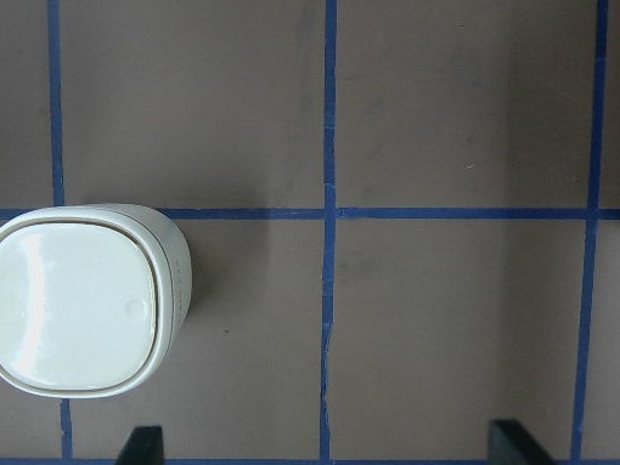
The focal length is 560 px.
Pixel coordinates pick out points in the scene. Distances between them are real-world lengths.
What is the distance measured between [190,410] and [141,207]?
0.200 metres

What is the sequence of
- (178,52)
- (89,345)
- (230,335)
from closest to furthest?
1. (89,345)
2. (178,52)
3. (230,335)

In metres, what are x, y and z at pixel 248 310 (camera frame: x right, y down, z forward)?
(-0.057, 0.072, 0.517)

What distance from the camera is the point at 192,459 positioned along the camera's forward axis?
53.1 cm

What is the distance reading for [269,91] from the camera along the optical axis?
1.620 feet

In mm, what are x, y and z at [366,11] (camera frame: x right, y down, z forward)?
(49, -192, 489)

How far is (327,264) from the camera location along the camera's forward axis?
20.26 inches

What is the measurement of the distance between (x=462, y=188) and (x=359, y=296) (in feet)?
0.443

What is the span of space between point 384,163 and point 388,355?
17.8 centimetres

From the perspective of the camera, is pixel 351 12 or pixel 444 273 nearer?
pixel 351 12

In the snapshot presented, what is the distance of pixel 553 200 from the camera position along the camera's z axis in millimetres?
516

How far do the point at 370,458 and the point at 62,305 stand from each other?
1.066 feet

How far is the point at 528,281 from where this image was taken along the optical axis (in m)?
0.524

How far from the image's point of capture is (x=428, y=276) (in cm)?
52.0

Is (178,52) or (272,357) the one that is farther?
(272,357)

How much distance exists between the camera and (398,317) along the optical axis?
20.60 inches

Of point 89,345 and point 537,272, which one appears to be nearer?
point 89,345

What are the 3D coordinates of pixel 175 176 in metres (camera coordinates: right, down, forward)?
(-0.120, -0.050, 0.499)

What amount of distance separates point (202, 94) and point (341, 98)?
122mm

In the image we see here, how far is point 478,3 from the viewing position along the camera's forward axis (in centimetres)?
49.2

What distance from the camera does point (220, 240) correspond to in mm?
508

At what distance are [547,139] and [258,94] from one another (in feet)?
0.853

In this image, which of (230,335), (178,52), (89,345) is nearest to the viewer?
(89,345)
